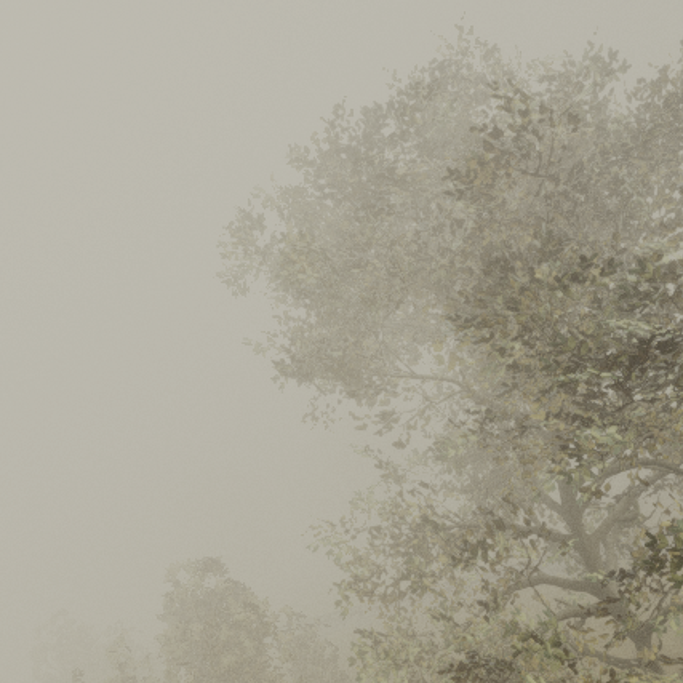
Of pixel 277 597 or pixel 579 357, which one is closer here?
pixel 579 357

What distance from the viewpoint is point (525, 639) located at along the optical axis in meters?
8.39

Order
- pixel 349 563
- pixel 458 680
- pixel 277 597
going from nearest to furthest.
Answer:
1. pixel 458 680
2. pixel 349 563
3. pixel 277 597

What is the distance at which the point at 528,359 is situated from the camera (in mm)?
8507

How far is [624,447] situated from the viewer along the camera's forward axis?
8.81 meters

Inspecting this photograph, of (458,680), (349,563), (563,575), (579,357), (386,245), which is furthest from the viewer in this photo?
(563,575)

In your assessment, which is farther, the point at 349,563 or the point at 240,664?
the point at 240,664

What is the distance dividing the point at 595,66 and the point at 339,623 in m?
34.1

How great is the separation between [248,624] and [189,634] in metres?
1.86

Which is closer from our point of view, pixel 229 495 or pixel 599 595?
pixel 599 595

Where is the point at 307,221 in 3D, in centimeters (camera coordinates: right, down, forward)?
(-83, -287, 1255)

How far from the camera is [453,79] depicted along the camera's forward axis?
11.9 m

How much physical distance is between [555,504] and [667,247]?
22.6 feet

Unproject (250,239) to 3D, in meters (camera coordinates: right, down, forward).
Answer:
(-2.09, -2.28, 11.71)

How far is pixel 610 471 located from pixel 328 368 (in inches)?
262

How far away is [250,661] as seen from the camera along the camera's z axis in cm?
1714
